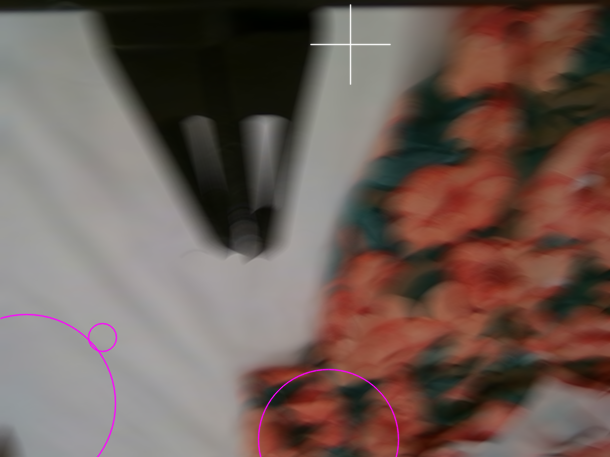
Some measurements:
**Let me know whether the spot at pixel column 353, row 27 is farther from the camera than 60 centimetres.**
no

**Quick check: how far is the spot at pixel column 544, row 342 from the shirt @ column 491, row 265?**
12.3 centimetres

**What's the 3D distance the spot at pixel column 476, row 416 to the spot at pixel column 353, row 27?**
41.7 centimetres

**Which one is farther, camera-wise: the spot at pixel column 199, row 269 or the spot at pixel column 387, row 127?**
the spot at pixel column 199, row 269

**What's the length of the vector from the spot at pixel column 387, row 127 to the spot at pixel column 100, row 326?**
31.3 centimetres

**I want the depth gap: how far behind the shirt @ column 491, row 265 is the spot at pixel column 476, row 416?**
7.6 centimetres

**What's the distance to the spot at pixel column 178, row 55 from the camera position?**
6.7 centimetres

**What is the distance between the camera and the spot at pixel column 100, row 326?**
37.1 centimetres

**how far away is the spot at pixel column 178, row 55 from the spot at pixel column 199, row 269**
30.4 centimetres

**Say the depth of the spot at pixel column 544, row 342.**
43.1 centimetres

